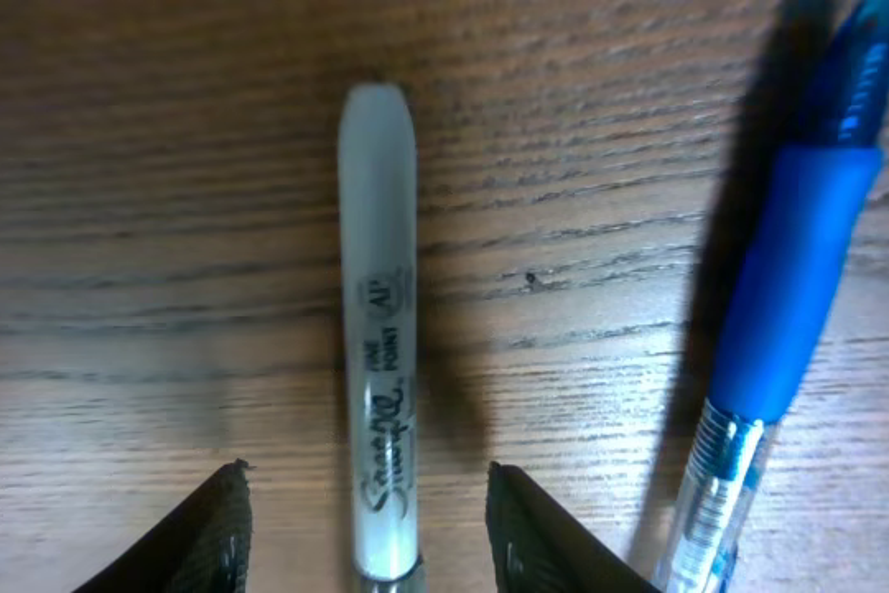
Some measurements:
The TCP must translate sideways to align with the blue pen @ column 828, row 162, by 5.9 centimetres to the right.
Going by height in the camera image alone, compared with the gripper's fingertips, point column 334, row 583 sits lower.
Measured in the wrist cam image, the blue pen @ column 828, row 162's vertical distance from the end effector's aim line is 5.8 centimetres up.
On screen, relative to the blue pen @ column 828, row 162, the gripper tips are lower.
